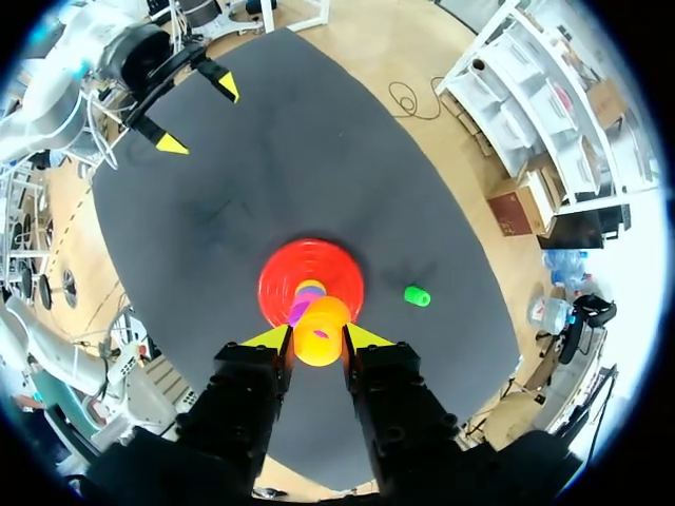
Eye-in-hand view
real distance the spot at pixel (x=308, y=258) to the spot at pixel (x=368, y=105) ... 320 mm.
the spot at pixel (x=308, y=258) depth value ... 341 mm.
the spot at pixel (x=383, y=215)/the spot at pixel (x=151, y=351) farther from lens ... The spot at pixel (x=151, y=351).
the spot at pixel (x=225, y=102) z distance from camera ... 356 mm.
distance from camera to the spot at pixel (x=387, y=241) ... 375 mm.
range the spot at pixel (x=383, y=215) to the spot at pixel (x=387, y=241) ... 46 mm.
camera-to-spot at pixel (x=368, y=105) distance ... 374 mm.
